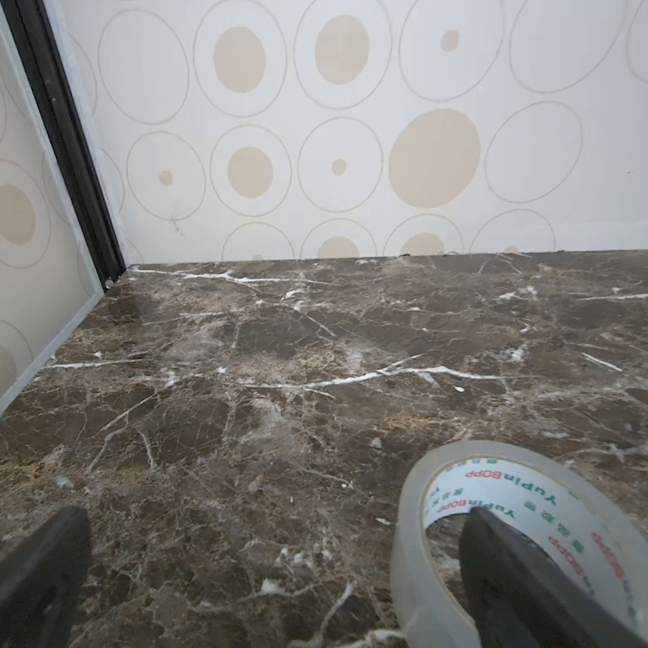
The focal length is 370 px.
The distance separating the tape roll from the fingertips is fourteen centimetres.
